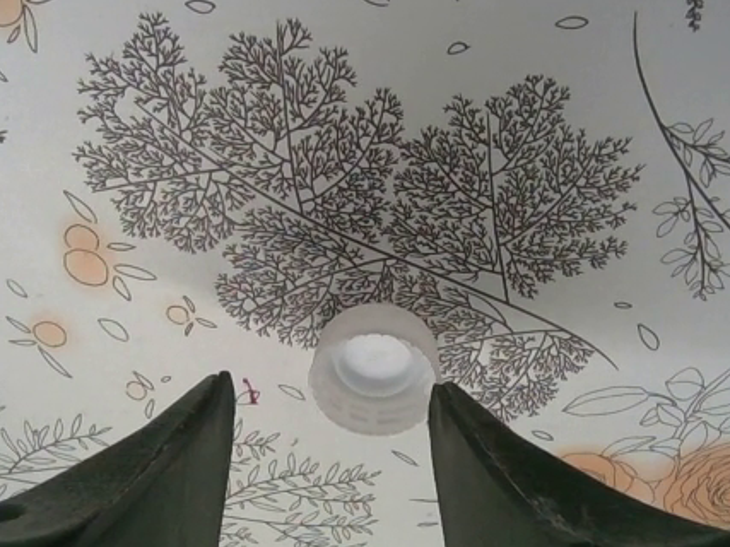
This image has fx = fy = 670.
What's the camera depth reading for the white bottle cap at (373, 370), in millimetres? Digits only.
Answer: 164
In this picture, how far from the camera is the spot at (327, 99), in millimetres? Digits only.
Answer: 139
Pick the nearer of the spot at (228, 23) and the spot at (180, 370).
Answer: spot at (228, 23)
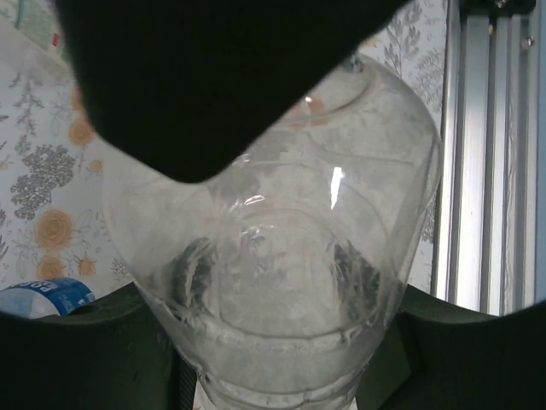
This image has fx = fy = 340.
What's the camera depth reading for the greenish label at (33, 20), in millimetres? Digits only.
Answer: 300
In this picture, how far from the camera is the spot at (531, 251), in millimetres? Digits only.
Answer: 312
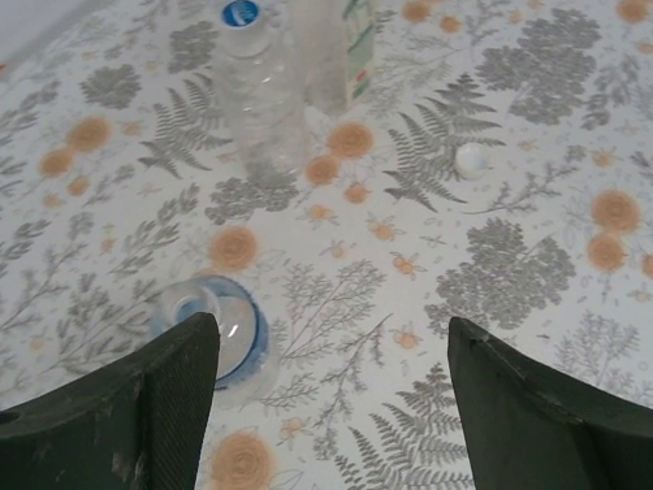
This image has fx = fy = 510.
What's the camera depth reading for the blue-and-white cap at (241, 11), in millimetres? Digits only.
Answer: 324
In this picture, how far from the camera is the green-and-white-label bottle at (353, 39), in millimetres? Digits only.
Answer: 409
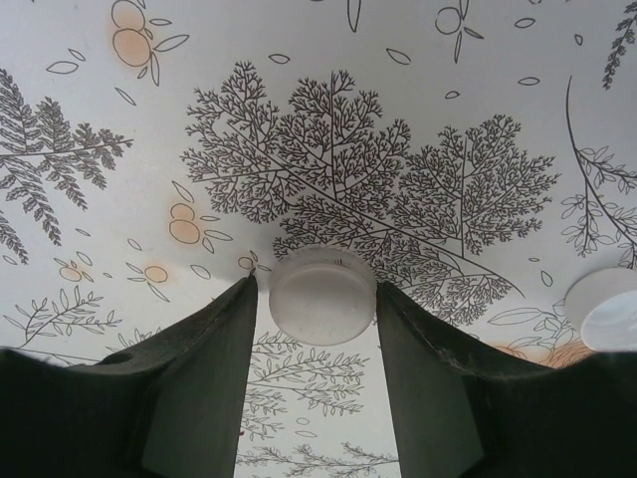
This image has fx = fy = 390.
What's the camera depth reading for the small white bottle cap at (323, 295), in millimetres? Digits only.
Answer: 139
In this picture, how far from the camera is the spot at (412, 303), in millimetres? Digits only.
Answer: 116
